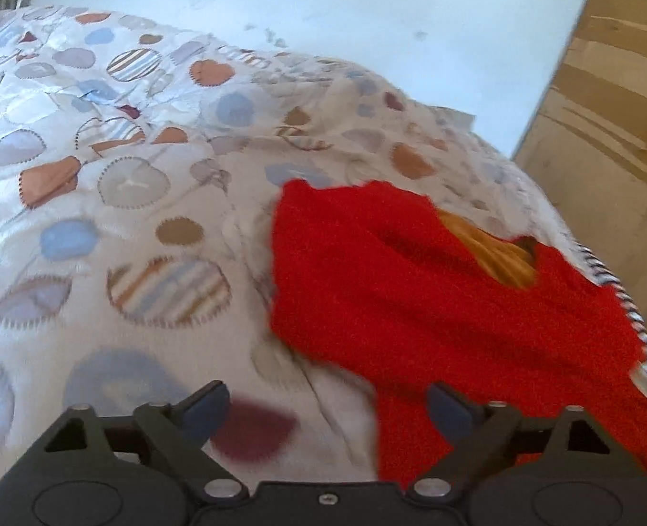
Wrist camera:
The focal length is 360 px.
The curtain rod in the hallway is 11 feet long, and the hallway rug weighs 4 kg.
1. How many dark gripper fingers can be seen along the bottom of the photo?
Two gripper fingers can be seen.
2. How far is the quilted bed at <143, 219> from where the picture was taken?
25.7cm
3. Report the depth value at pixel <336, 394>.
19.3cm
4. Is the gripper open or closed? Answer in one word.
Open
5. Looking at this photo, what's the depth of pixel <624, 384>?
25.3cm
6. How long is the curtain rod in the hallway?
The curtain rod in the hallway is 11 feet long.
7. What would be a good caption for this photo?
A red garment lies on a pale quilt patterned with colorful hearts and rounded shapes.
